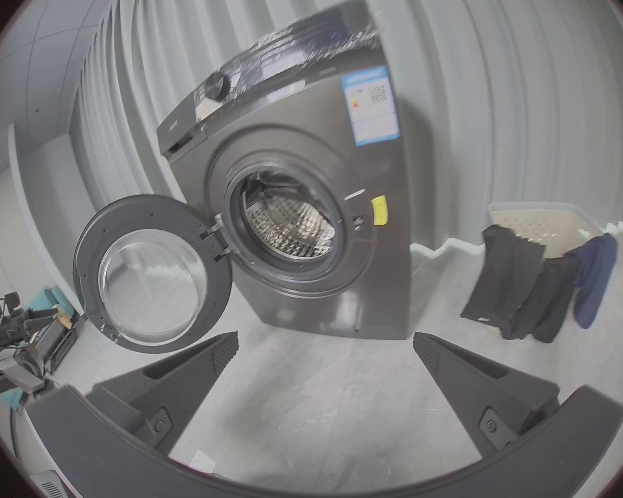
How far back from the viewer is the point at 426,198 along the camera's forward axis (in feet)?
2.447

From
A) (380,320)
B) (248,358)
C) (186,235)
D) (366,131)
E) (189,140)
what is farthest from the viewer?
(248,358)

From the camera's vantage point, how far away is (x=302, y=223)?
29.65 inches

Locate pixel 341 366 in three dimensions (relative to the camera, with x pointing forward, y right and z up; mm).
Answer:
(565, 97, -391)

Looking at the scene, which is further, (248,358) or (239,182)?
(248,358)

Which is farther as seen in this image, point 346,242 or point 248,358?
point 248,358

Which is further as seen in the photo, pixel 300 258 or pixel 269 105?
pixel 300 258

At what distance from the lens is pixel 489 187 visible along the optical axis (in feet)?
1.920

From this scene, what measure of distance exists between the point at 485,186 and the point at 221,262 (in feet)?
3.462

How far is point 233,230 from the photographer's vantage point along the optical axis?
50.6cm

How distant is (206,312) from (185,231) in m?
0.252

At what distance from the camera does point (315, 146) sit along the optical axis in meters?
0.302

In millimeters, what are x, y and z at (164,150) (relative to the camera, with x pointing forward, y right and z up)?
(403, -409, 266)

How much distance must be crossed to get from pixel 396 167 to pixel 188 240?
20.14 inches

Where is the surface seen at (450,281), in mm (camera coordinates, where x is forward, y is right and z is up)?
(672, 585, -144)

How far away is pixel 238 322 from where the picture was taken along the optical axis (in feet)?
2.875

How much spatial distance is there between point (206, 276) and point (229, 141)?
14.45 inches

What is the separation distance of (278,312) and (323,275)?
297 millimetres

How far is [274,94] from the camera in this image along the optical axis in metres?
0.259

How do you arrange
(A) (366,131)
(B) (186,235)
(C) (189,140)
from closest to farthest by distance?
(A) (366,131), (C) (189,140), (B) (186,235)

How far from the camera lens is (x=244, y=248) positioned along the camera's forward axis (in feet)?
1.762

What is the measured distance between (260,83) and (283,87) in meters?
0.043

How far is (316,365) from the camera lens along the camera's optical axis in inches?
23.38
